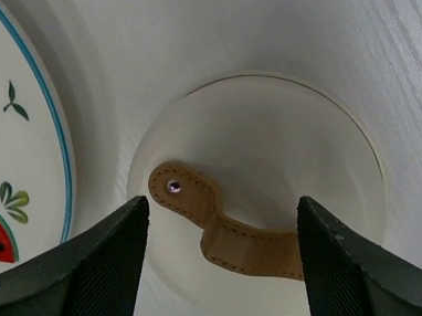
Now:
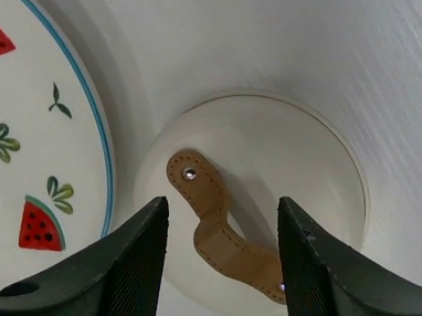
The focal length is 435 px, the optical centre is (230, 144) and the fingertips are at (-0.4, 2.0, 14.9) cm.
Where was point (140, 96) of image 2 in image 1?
[105, 98]
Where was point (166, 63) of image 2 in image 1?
[135, 63]
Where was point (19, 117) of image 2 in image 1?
out of view
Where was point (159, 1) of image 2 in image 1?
out of view
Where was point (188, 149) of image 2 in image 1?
[167, 161]
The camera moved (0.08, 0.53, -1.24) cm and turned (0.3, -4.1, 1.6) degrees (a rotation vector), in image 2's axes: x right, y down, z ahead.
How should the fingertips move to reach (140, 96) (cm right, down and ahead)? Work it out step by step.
In image 1: (105, 98)
Lens distortion: small
Corrected for the turn = (105, 98) rotated by (-0.3, 4.1, -1.6) degrees = (137, 104)
Shift in y = 104 - 96 = 8 px, too small to triangulate
Depth by eye ≈ 20.7 cm
Right of the camera = (x - centre x) × depth / focal length = (140 - 230) × 20.7 / 435 = -4.3 cm
Down from the camera = (y - centre y) × depth / focal length = (96 - 144) × 20.7 / 435 = -2.3 cm
Offset = (right, down, depth) - fingertips = (-4.3, -2.3, 20.7) - (-0.4, 2.0, 14.9) = (-3.9, -4.3, 5.8) cm
Between the fingers? no
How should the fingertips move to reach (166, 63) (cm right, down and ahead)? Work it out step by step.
In image 1: (135, 63)
Lens distortion: small
Corrected for the turn = (135, 63) rotated by (-0.3, 4.1, -1.6) degrees = (165, 69)
Shift in y = 69 - 63 = 6 px, too small to triangulate
Depth by eye ≈ 19.9 cm
Right of the camera = (x - centre x) × depth / focal length = (166 - 230) × 19.9 / 435 = -2.9 cm
Down from the camera = (y - centre y) × depth / focal length = (63 - 144) × 19.9 / 435 = -3.7 cm
Offset = (right, down, depth) - fingertips = (-2.9, -3.7, 19.9) - (-0.4, 2.0, 14.9) = (-2.5, -5.7, 5.0) cm
Between the fingers? no
